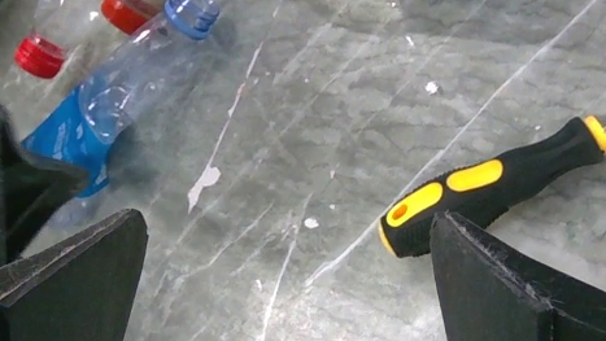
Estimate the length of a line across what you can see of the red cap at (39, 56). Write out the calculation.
Actual size: about 3.1 cm
Opposite edges: (19, 46), (60, 67)
Size in pixels = sqrt((60 - 19)^2 + (67 - 46)^2) = 46 px
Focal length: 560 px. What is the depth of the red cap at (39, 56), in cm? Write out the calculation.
Distance = focal length * actual size / size in pixels = 560 * 3.1 / 46 = 37.7 cm
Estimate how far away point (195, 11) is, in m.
0.346
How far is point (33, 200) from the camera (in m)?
0.301
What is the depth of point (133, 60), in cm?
39.3
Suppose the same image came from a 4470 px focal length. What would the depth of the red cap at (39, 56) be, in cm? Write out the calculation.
Distance = focal length * actual size / size in pixels = 4470 * 3.1 / 46 = 301.2 cm
